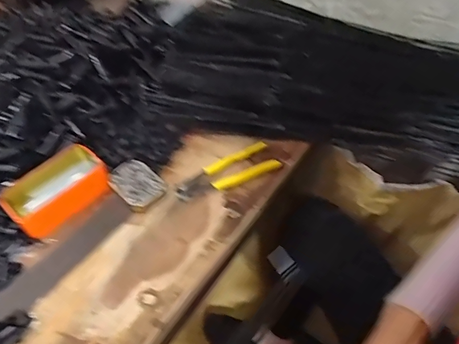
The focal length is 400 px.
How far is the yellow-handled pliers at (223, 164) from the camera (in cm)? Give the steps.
Edges: (179, 198), (276, 159)
Real size parallel to the image plane ≈ 16.2 cm
Size in pixels = √((276 - 179)² + (198 - 159)²) = 105 px
Distance = focal length × real size / size in pixels = 400 × 16.2 / 105 = 61.7 cm
